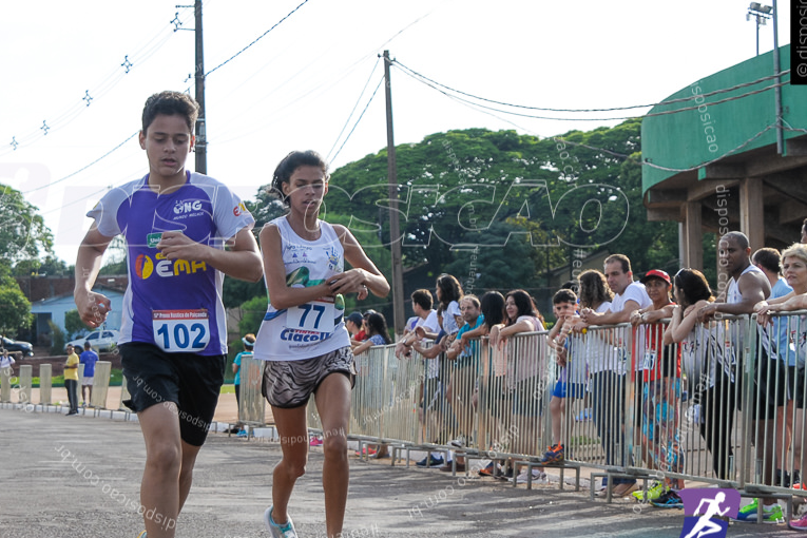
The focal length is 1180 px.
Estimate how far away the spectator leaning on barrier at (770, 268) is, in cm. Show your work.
Opposite edges: (761, 248), (784, 295)
Real size ≈ 40.7 cm
Apparent size = √((784 - 761)² + (295 - 248)²) = 52 px
Depth = focal length · real size / apparent size = 1180 · 40.7 / 52 = 923.6 cm
